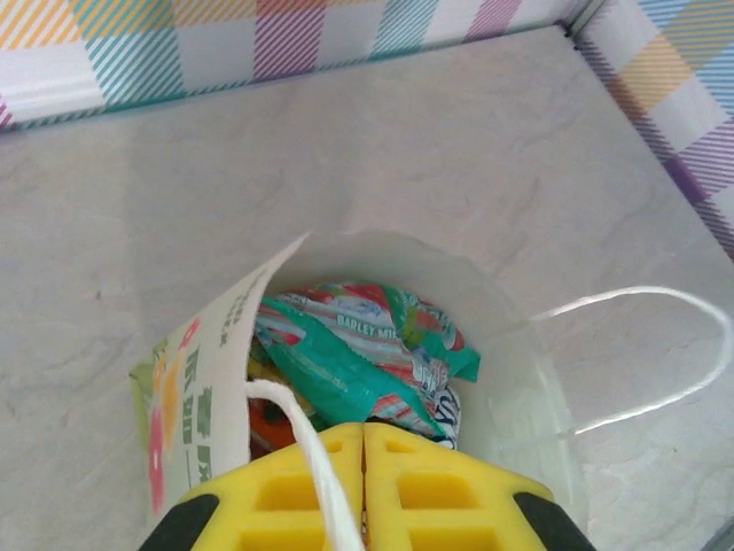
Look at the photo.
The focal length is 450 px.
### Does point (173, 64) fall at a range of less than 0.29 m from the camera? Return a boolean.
false

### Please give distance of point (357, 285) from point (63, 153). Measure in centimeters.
39.9 cm

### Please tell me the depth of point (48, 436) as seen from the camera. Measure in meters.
0.370 m

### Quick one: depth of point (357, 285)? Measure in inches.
9.5 in

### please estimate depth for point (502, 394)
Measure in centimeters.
29.5 cm

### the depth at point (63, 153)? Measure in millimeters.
461 mm

